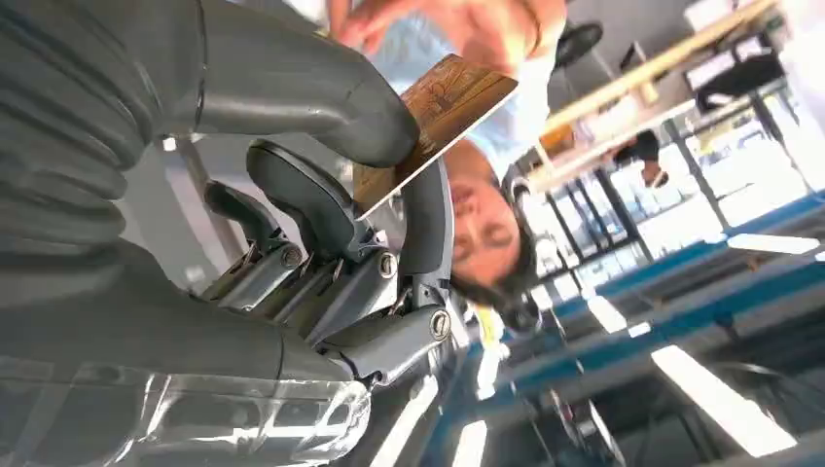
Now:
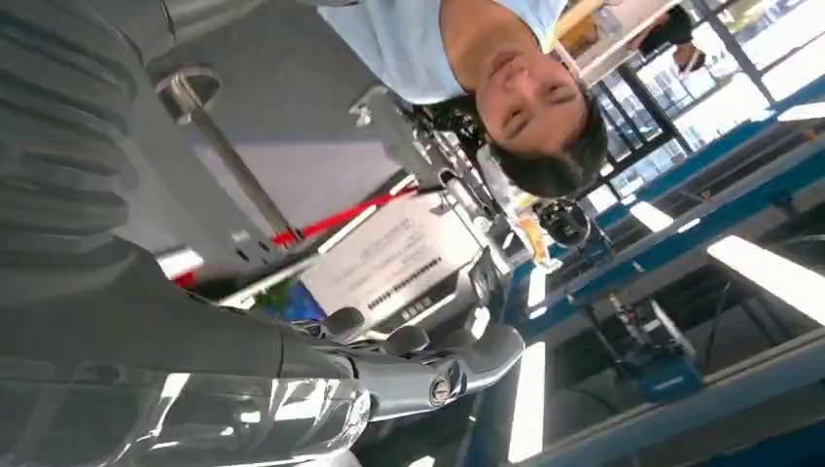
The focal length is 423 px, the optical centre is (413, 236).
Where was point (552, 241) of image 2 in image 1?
[502, 327]
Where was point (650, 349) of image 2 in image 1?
[582, 451]
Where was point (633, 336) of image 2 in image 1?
[568, 434]
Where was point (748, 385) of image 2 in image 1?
out of view
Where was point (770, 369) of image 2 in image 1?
out of view
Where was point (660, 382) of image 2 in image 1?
out of view
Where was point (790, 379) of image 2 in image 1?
out of view
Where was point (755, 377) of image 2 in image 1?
out of view
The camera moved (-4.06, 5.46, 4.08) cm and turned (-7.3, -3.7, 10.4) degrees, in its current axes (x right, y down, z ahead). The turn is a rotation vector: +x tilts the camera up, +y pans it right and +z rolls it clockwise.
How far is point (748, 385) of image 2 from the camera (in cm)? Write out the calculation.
In image 1: out of view, so can't triangulate
Depth ≈ 176.6 cm
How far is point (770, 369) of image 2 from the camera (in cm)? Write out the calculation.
In image 1: out of view, so can't triangulate
Depth ≈ 173.7 cm
